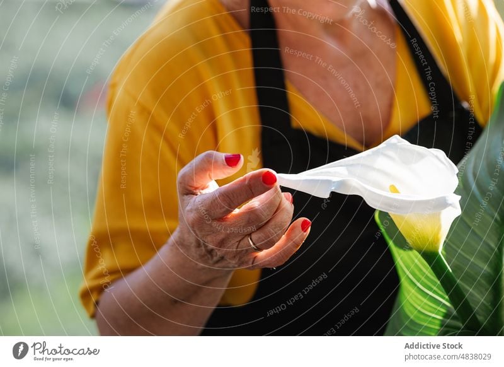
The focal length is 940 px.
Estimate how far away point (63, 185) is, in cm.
91.9
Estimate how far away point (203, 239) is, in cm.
82.0
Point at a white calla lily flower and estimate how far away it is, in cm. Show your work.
Location: (394, 186)
Edges: (278, 174), (459, 204)
Span in pixels = sqrt((459 - 278)**2 + (204 - 174)**2) = 183 px
Physical span ~ 17.0 cm
Distance from the camera = focal length * physical span / span in pixels = 940 * 17.0 / 183 = 87.3 cm
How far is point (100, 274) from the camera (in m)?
0.900
